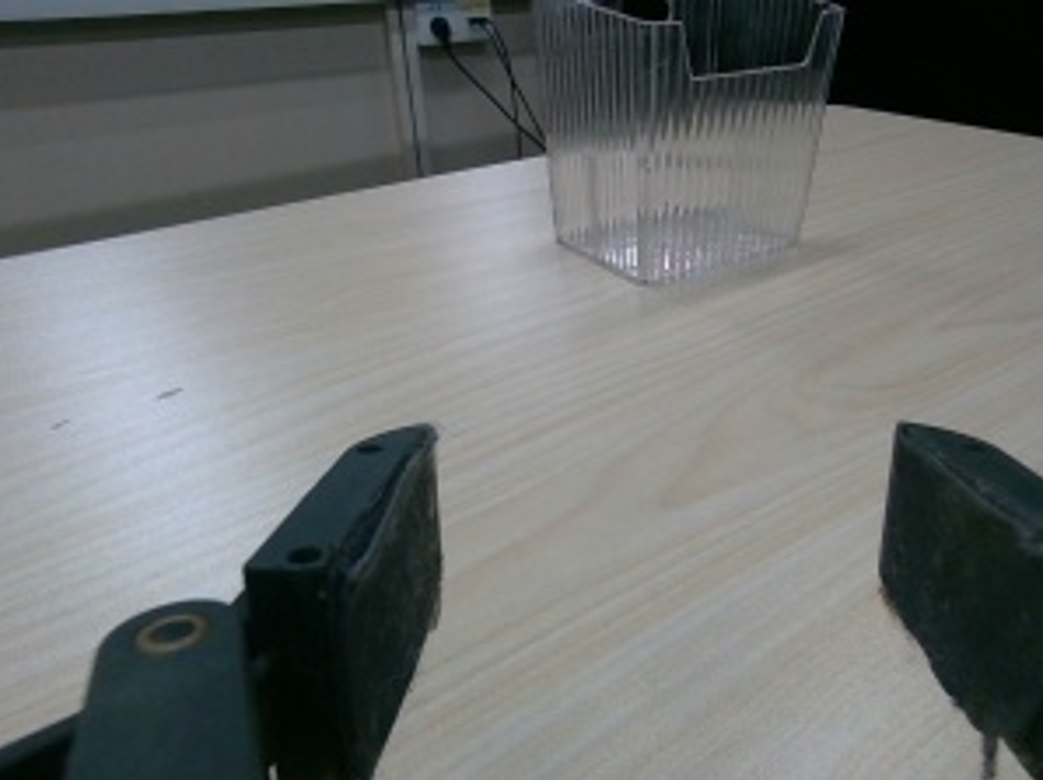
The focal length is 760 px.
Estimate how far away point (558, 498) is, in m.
0.210
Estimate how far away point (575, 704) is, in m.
0.153
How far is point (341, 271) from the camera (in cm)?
35.5
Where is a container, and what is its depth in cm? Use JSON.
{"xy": [687, 78], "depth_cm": 29.0}
